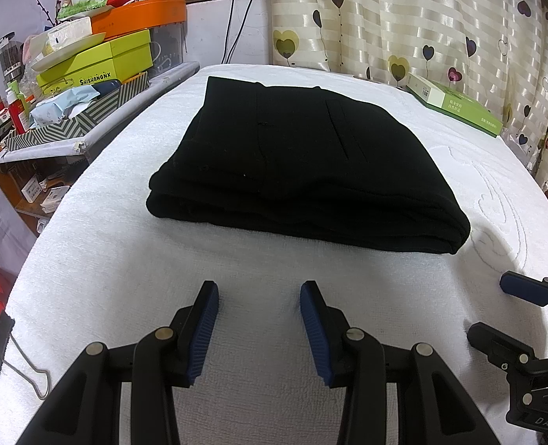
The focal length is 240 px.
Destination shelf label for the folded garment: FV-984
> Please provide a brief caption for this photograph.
Folded black garment on a white-covered table
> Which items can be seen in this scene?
The scene contains a folded black garment, a white-covered table, black gripper parts, a heart-patterned curtain, a green and white box, and a cluttered side surface with boxes.
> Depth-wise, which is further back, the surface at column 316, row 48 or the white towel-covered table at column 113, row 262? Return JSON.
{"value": "surface at column 316, row 48"}
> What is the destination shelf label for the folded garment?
FV-984
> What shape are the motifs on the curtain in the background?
The motifs on the curtain are heart-shaped.
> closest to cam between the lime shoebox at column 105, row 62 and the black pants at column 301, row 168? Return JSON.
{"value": "black pants"}
